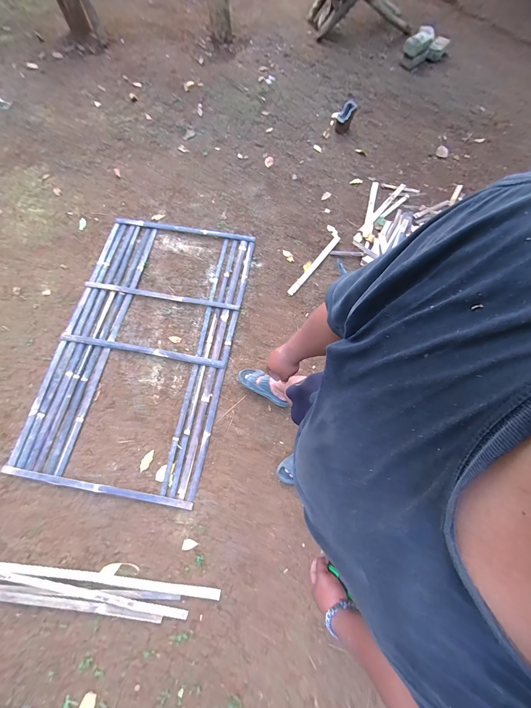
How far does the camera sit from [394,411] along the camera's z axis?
198 millimetres

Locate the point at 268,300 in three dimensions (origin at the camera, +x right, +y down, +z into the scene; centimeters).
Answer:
(1.6, -29.6, 153.0)

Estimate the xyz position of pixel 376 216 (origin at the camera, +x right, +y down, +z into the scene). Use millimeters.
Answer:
(663, -823, 1645)

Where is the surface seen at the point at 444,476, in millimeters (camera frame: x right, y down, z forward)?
(109, 75, 167)

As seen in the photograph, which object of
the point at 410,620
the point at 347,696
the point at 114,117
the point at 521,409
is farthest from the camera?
the point at 114,117

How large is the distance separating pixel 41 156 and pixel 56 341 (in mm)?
1380

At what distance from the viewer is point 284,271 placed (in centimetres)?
158.4

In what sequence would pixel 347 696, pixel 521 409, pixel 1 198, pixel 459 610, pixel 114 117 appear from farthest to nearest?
1. pixel 114 117
2. pixel 1 198
3. pixel 347 696
4. pixel 459 610
5. pixel 521 409

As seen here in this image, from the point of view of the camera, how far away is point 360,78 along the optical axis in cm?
195.8

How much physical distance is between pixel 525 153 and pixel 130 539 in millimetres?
3146

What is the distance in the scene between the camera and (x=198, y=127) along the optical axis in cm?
197.4

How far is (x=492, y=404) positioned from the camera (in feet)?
0.482

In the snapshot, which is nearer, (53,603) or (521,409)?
(521,409)

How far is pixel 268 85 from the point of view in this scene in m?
2.078

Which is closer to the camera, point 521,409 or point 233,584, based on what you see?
point 521,409

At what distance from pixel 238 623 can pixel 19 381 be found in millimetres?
1507

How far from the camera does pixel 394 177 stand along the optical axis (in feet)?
5.647

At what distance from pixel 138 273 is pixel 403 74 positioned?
2.240 m

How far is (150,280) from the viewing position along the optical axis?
1.590m

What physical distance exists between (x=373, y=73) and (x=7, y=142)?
8.437 ft

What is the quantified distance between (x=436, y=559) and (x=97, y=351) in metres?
1.610

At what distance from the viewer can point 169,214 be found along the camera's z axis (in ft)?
5.650

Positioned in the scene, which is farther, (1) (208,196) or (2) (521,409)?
(1) (208,196)
